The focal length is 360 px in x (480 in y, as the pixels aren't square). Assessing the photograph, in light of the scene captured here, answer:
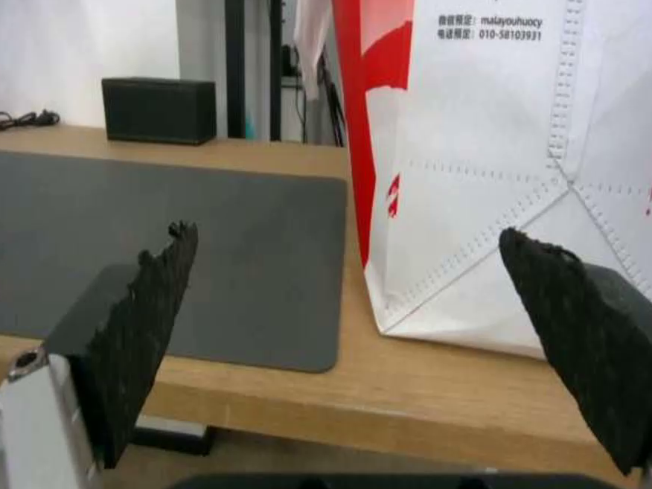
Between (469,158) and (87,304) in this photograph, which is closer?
(87,304)

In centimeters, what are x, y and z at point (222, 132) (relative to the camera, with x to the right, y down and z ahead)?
(-30.0, -24.5, 104.3)

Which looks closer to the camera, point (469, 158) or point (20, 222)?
point (469, 158)

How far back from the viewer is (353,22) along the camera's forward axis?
246mm

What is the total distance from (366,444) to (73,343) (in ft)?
0.671

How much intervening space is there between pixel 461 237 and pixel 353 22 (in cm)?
13.2

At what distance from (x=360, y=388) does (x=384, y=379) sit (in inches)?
0.75

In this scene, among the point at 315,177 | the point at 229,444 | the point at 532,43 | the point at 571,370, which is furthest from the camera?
the point at 229,444

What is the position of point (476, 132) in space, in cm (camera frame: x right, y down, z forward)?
(9.5, -5.3, 22.8)

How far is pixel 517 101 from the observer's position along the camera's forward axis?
21.8 centimetres

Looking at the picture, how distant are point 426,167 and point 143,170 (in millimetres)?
525

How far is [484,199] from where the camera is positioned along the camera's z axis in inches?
9.27

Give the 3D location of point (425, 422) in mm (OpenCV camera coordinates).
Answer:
(64, 86, 234)

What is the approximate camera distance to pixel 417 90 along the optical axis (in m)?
0.234

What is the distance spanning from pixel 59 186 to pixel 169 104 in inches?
10.46

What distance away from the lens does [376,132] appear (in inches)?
9.82

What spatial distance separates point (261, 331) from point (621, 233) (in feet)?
0.818

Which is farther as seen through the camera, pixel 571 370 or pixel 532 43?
pixel 532 43

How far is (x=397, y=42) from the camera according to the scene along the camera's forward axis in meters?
0.233

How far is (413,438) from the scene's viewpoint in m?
0.238

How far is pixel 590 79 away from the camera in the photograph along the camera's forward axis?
0.207 metres

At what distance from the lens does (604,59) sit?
0.203 meters

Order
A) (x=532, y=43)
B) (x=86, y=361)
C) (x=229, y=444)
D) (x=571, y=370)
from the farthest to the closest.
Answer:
1. (x=229, y=444)
2. (x=532, y=43)
3. (x=571, y=370)
4. (x=86, y=361)
